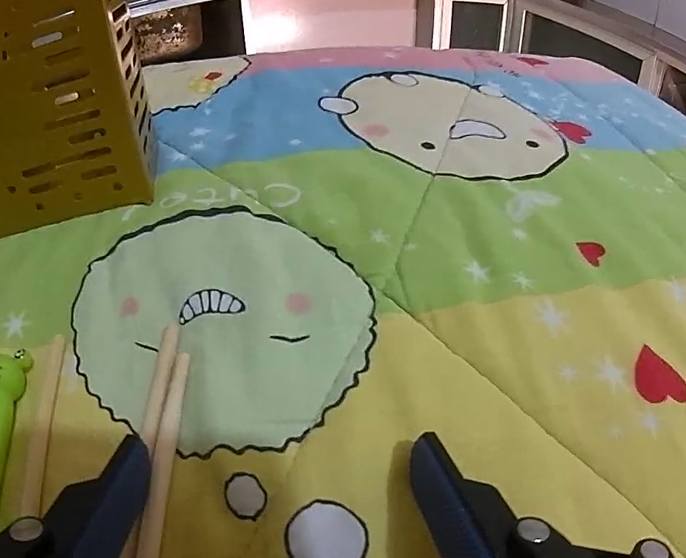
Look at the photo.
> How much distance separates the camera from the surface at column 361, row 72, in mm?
316 millimetres
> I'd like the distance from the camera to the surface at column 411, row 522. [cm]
10.7 centimetres
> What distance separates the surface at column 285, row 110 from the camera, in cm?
27.7 centimetres
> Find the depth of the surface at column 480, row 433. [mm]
126 millimetres
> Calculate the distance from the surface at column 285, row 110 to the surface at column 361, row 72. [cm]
7.9 centimetres
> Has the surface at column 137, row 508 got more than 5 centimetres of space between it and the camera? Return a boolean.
true
